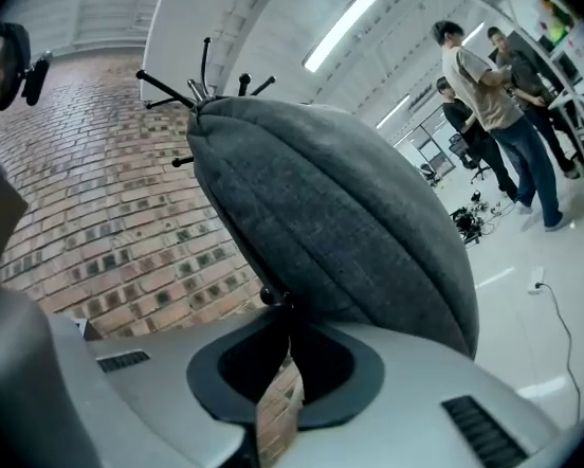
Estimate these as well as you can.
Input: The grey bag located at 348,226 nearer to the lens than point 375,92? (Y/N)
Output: Y
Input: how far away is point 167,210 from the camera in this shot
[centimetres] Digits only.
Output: 52.5
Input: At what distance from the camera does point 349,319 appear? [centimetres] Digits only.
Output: 8.7
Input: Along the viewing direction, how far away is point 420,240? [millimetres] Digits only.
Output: 85
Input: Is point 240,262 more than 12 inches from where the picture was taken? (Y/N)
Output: Y
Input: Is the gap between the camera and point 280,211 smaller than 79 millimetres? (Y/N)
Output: N
